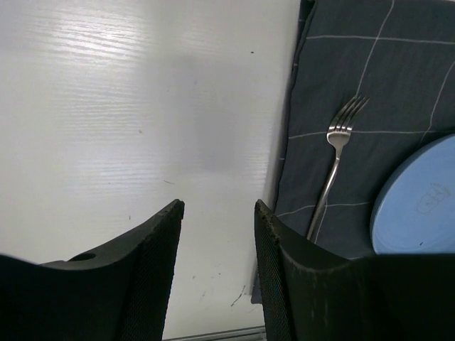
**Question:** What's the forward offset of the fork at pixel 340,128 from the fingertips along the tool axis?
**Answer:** 5.2in

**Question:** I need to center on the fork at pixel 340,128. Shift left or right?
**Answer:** Right

